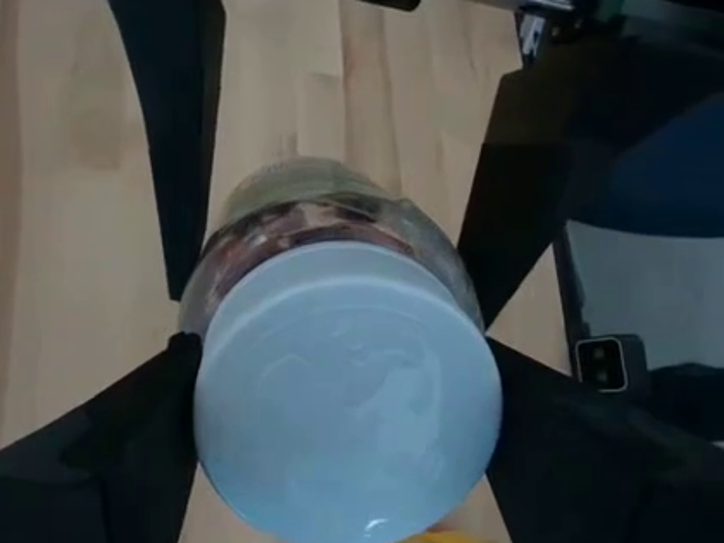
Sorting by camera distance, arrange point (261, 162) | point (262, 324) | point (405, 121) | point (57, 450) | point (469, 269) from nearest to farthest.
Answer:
point (57, 450)
point (262, 324)
point (469, 269)
point (261, 162)
point (405, 121)

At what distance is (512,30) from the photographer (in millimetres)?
593

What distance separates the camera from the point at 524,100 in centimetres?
13.5

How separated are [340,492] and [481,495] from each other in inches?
15.56

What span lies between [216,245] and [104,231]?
1.016ft

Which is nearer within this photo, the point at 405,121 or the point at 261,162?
the point at 261,162

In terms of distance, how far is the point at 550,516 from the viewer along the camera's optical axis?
81 millimetres

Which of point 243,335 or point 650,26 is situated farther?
point 650,26

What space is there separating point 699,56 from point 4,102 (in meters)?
0.421

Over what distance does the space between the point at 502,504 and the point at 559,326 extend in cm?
45.1

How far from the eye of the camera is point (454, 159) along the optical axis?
1.705ft

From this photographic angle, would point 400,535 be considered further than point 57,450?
Yes

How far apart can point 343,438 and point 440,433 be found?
1.5cm

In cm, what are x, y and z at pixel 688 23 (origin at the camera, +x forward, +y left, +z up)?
(11.0, -5.9, 4.6)

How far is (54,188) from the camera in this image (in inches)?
14.61

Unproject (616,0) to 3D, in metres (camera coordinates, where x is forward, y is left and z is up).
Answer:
(0.114, -0.049, 0.052)

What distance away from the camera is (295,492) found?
0.291ft

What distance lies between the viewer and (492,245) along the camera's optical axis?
0.131m

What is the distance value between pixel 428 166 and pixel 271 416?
0.443 meters

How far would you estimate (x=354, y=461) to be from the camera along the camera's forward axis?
0.089 metres

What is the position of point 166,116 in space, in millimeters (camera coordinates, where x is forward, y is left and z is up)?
(108, 39, 31)

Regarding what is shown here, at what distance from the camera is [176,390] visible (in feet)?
0.263

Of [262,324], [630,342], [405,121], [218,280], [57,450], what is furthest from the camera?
[405,121]
